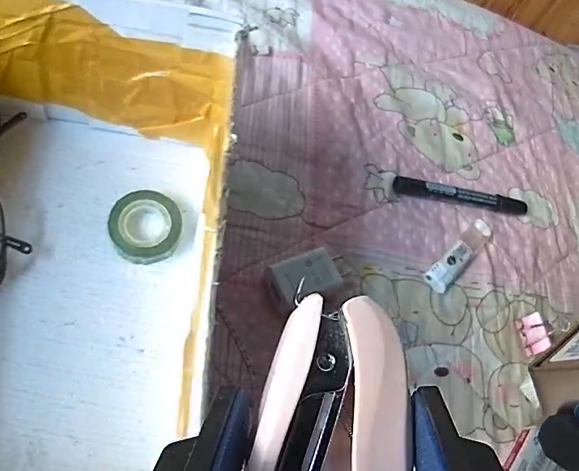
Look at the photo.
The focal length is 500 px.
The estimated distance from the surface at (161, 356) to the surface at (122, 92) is 16.8 cm.
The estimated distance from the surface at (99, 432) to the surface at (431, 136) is 35.5 cm.
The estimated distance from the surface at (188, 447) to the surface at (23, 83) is 29.4 cm.
